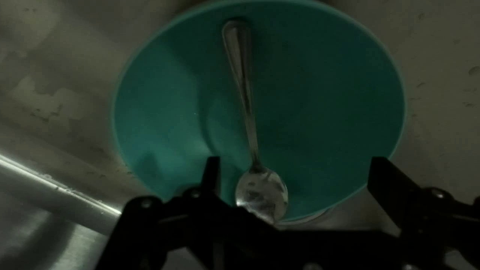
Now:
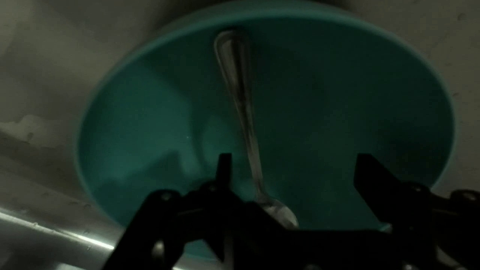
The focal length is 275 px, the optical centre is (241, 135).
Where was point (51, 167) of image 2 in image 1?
[74, 138]
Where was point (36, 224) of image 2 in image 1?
[59, 186]
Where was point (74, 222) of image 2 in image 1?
[91, 189]
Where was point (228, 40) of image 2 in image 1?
[234, 28]
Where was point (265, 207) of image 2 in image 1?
[258, 175]
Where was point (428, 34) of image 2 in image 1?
[396, 31]
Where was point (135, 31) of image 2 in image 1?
[158, 19]
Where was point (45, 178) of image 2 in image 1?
[68, 149]
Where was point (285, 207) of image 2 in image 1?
[275, 174]
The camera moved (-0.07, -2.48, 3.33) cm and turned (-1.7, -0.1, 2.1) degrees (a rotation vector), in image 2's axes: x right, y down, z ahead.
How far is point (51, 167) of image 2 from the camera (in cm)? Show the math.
Same point in image 1: (74, 138)
Lens distortion: small
Corrected for the turn = (74, 138) rotated by (1.7, 0.1, -2.1) degrees = (75, 136)
Shift in y = 136 − 167 = -31 px
Pixels from centre = 136 − 135 = 1 px
Depth = (focal length × move down − pixels from centre × move ahead) ÷ shift = (275 × (-2.48) − 1 × 3.33) ÷ (-31) = (-682 − 3.33) ÷ (-31) = -685.33 ÷ (-31) = 22.1 cm
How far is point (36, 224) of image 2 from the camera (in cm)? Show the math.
Same point in image 1: (59, 186)
Lens distortion: small
Corrected for the turn = (59, 186) rotated by (1.7, 0.1, -2.1) degrees = (62, 184)
Shift in y = 184 − 224 = -40 px
Pixels from centre = 184 − 135 = 49 px
Depth = (focal length × move down − pixels from centre × move ahead) ÷ shift = (275 × (-2.48) − 49 × 3.33) ÷ (-40) = (-682 − 163.17) ÷ (-40) = -845.17 ÷ (-40) = 21.1 cm
